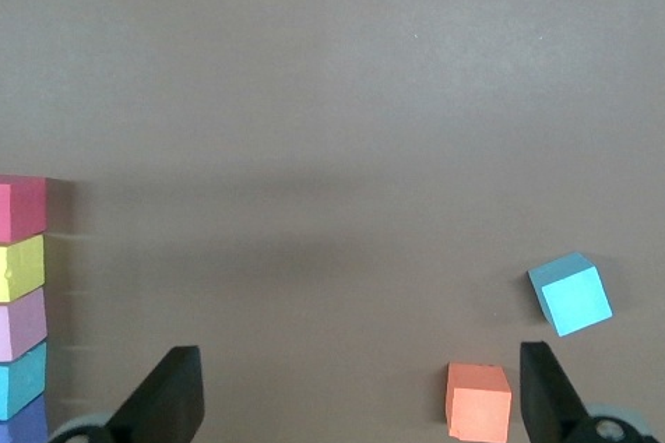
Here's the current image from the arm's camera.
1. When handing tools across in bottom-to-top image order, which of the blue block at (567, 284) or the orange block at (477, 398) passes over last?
the blue block
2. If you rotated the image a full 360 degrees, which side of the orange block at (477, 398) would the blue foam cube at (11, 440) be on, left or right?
left
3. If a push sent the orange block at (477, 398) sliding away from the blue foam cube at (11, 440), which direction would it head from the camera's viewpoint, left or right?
right
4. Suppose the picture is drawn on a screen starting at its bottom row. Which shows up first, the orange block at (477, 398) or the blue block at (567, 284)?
the orange block
